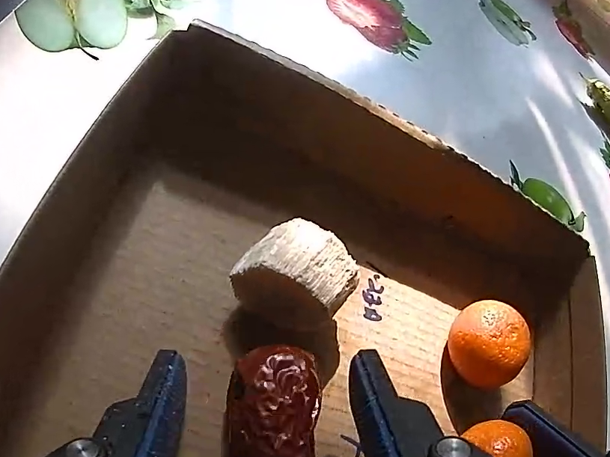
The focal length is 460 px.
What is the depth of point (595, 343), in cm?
15.7
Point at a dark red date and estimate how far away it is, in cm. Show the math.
Pixel: (272, 407)
Opposite edges: (224, 422), (314, 428)
Size in the image = √((314 - 224)² + (428 - 422)²) = 90 px
Actual size ≈ 2.3 cm
Depth = focal length × actual size / size in the image = 460 × 2.3 / 90 = 11.8 cm
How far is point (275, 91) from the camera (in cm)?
15.6
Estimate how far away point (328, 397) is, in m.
0.140
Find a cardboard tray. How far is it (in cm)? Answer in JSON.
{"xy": [222, 140], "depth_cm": 16.8}
